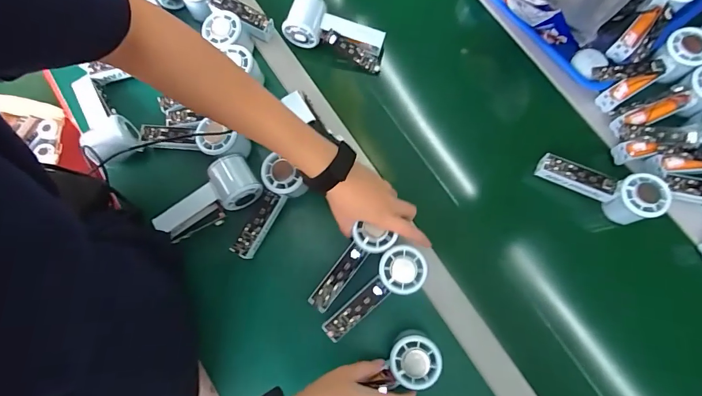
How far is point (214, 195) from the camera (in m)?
0.492
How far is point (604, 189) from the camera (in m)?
0.476
